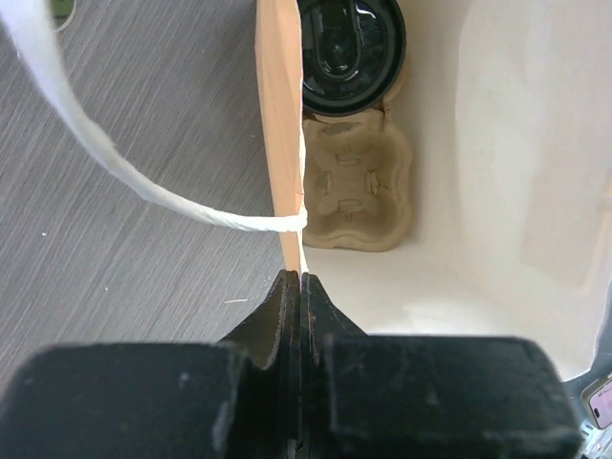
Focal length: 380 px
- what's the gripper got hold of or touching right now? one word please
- bag
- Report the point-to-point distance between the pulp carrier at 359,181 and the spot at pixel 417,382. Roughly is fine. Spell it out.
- Three hundred eighteen millimetres
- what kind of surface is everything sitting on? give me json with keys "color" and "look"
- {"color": "grey", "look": "streaky wood grain"}
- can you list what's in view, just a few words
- paper bag with white handle, cup with black lid, brown cardboard cup holder, black gripper
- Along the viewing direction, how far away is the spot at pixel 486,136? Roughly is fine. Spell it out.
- One hundred ninety-eight millimetres
